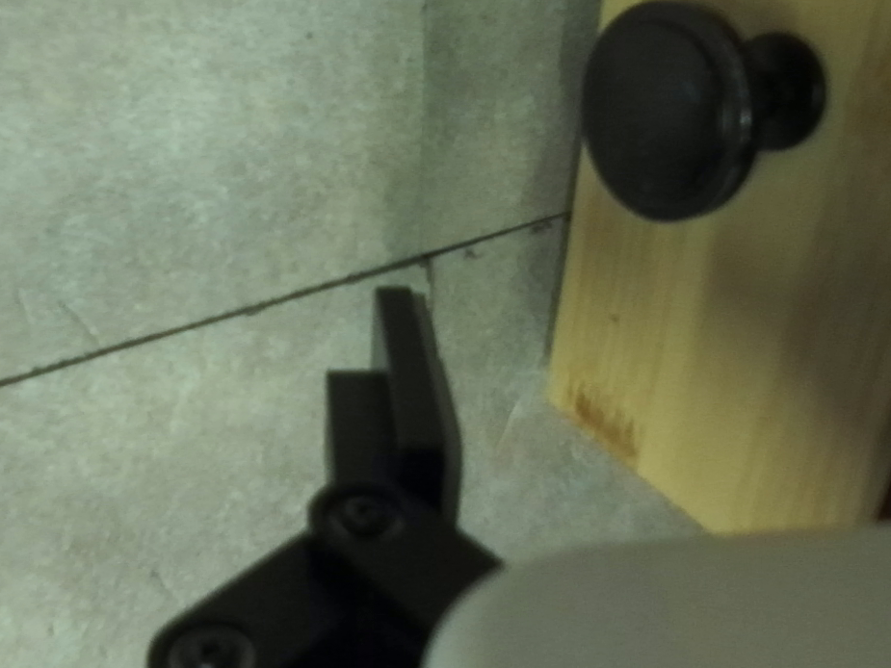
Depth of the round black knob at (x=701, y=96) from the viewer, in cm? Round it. 13
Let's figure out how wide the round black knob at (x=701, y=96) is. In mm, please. 31
